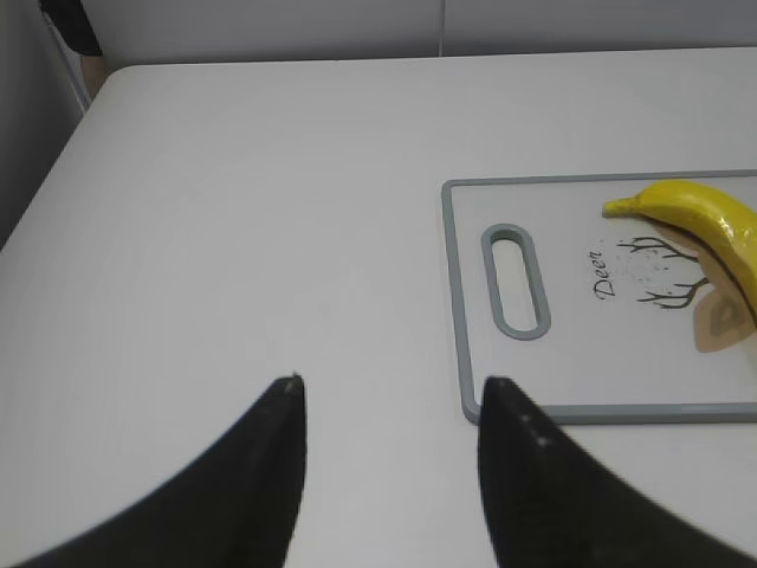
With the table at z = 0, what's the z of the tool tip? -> 233 millimetres.
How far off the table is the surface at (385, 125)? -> 0 millimetres.
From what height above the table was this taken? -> 345 millimetres.
